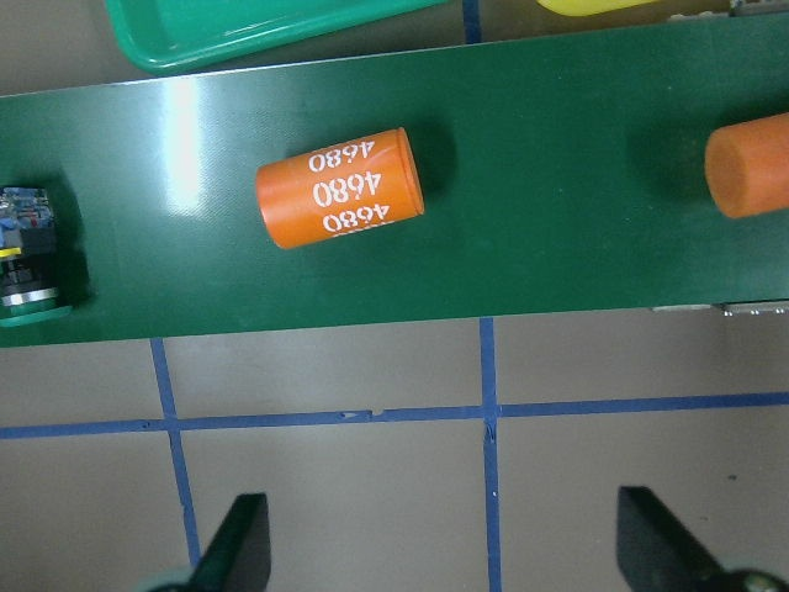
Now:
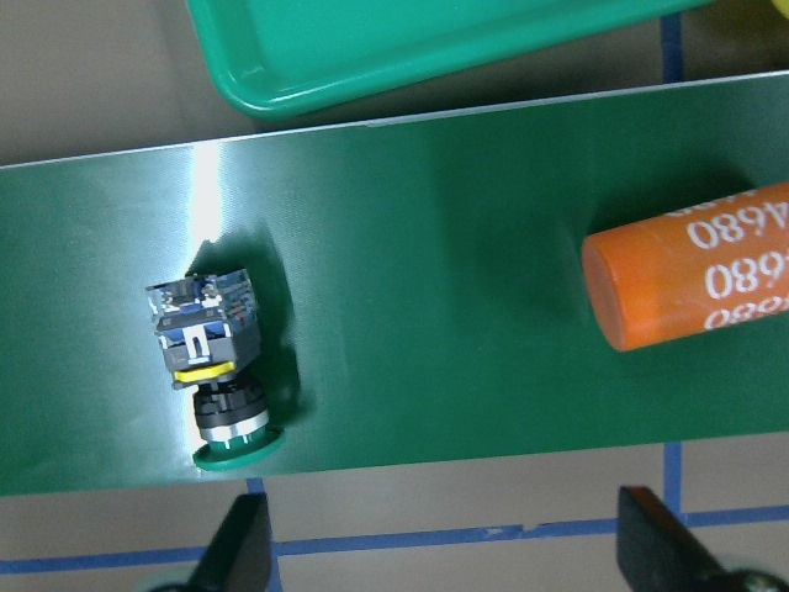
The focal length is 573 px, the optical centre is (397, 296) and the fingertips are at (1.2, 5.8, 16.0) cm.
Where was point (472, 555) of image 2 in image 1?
[333, 435]
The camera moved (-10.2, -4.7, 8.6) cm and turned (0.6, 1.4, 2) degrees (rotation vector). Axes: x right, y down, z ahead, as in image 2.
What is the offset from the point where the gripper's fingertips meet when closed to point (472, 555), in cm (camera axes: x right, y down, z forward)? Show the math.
Match in image 1: (333, 435)
Lens distortion: small
With the camera's turn undone = (333, 435) rotated by (-0.6, -1.4, -2) degrees = (324, 444)
Disparity in x = 324 − 472 = -148 px
Pixels from centre = 324 − 397 = -73 px
Depth = (focal length × move right − pixels from centre × move ahead) / disparity = (573 × (-10.2) − (-73) × 8.6) / (-148) = (-5844.6 − (-627.8)) / (-148) = -5216.8 / (-148) = 35.2 cm
Right of the camera = (x − centre x) × depth / focal length = (472 − 397) × 35.2 / 573 = 4.6 cm
Down from the camera = (y − centre y) × depth / focal length = (555 − 296) × 35.2 / 573 = 15.9 cm
From the fingertips = (right, down, depth) − fingertips = (4.6, 15.9, 35.2) − (1.2, 5.8, 16.0) = (3.4, 10.1, 19.2) cm
If I closed now, would that point be between the fingertips? no
